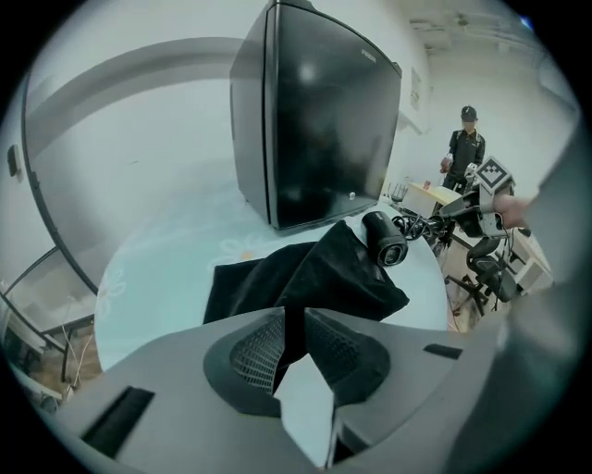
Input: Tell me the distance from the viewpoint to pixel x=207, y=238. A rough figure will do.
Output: 31 centimetres
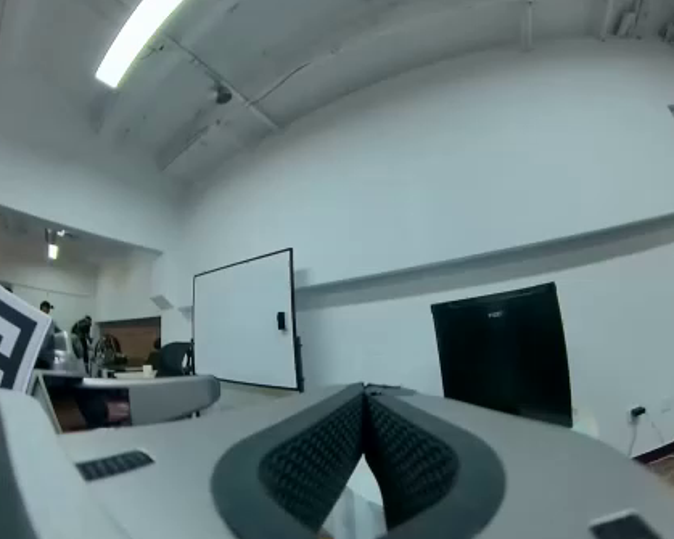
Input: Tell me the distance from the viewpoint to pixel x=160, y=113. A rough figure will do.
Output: 196 centimetres
